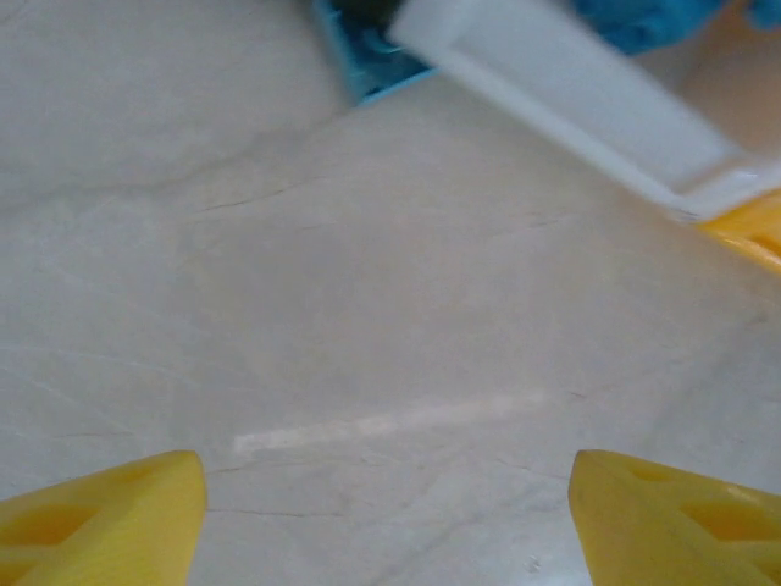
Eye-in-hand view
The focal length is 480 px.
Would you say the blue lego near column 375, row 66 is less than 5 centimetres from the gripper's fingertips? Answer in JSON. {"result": false}
